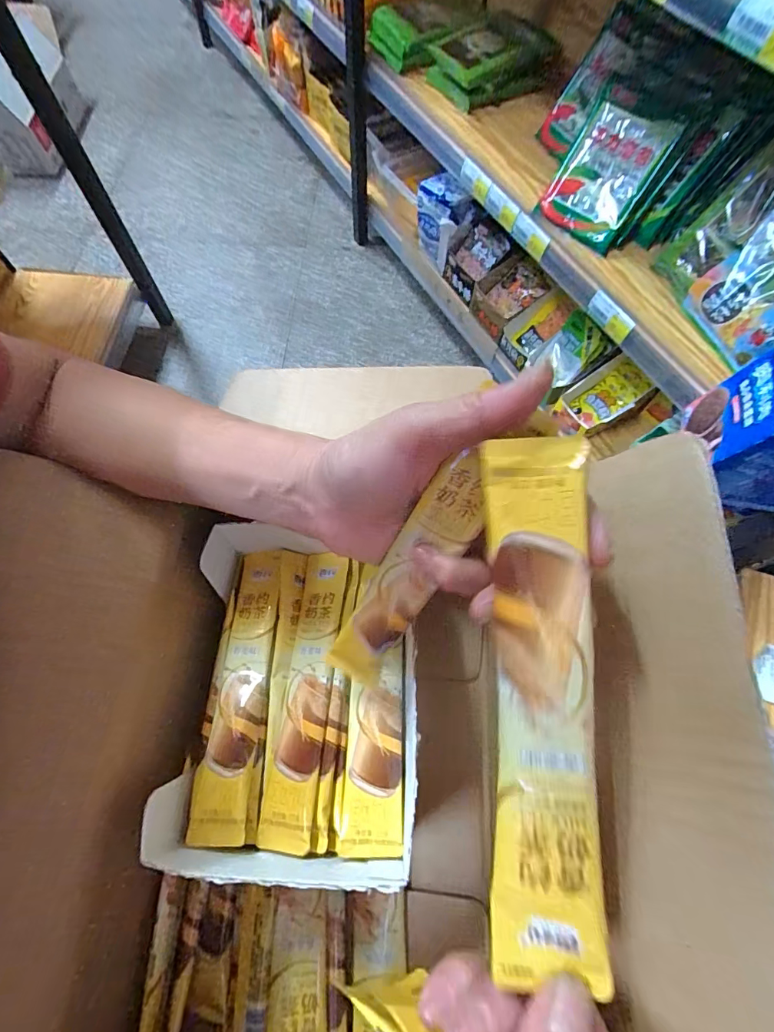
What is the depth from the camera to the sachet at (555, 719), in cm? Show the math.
Edges: (541, 438), (552, 975)
True span parallel to the image plane ≈ 17.8 cm
Apparent span = sqrt((552 - 541)^2 + (975 - 438)^2) = 537 px
Focal length ≈ 440 px
Distance = focal length * true span / apparent span = 440 * 17.8 / 537 = 14.6 cm
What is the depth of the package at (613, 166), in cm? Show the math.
Edges: (663, 86), (573, 237)
True span parallel to the image plane ≈ 26.3 cm
Apparent span = sqrt((663 - 573)^2 + (237 - 86)^2) = 176 px
Distance = focal length * true span / apparent span = 440 * 26.3 / 176 = 65.8 cm
